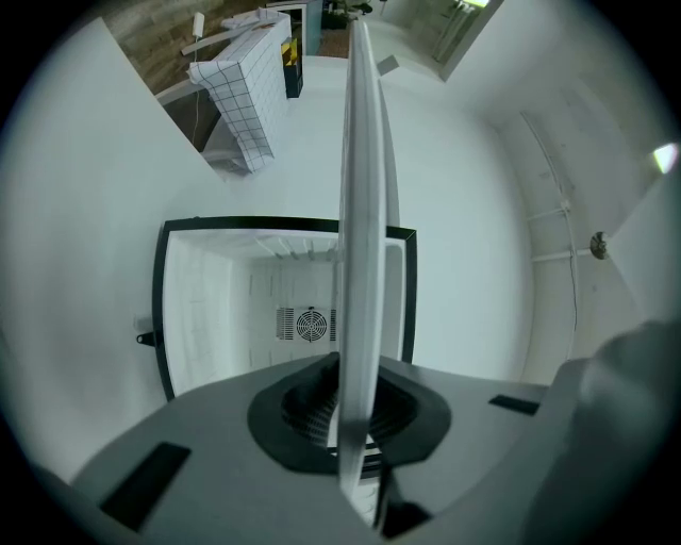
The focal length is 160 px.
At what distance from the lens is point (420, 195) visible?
0.897m

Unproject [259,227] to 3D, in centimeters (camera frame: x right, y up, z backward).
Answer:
(-12.9, 7.3, -23.2)

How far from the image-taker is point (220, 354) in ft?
1.213

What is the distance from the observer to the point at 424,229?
88.5 cm

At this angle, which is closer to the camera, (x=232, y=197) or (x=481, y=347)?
(x=232, y=197)

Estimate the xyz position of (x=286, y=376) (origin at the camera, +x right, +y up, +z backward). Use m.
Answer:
(-0.028, -0.054, -0.073)

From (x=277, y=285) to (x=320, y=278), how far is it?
0.125 m

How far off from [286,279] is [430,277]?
0.804 meters

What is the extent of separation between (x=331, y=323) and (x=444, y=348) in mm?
871

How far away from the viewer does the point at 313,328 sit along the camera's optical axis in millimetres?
428

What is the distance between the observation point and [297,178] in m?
0.918

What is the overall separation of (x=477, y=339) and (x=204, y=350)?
4.799 feet

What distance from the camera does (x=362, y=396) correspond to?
0.062 metres

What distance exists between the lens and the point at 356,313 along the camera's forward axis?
0.208 feet

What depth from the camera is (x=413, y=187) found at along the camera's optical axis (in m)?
0.894

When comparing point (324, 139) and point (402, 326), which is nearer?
point (402, 326)

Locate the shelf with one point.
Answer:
(360, 212)
